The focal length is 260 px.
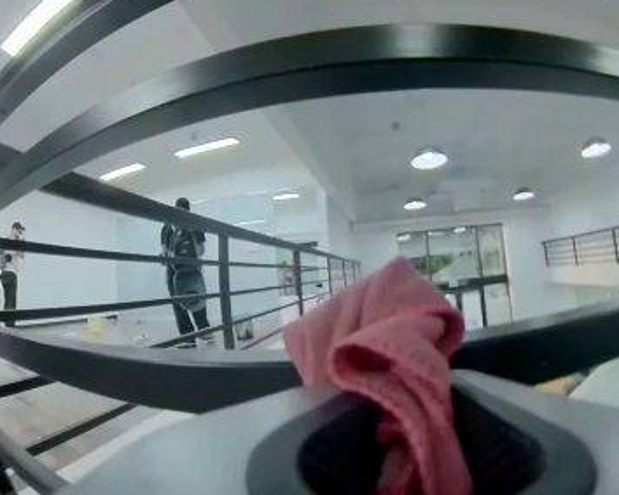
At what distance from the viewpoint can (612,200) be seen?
2954 mm

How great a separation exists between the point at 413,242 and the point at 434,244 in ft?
2.08

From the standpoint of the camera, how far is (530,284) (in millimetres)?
5821

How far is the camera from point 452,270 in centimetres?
682.2

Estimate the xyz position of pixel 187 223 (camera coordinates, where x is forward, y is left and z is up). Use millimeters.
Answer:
(1274, 571, 109)

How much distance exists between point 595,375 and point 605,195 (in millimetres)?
5093

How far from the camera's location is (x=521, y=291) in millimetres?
5911

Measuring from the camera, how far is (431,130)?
11.511 ft

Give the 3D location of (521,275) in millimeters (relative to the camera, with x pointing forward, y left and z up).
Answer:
(5946, -6056, -902)

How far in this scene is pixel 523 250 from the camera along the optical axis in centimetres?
596.5

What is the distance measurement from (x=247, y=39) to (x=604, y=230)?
656.1cm

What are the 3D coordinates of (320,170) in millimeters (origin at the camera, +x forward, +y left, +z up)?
(3554, -123, 1038)

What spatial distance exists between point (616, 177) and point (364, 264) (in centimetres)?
662.5

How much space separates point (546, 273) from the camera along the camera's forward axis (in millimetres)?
5519

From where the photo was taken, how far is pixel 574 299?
17.095 ft

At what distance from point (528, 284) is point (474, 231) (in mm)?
2357

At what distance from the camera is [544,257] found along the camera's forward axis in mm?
5693
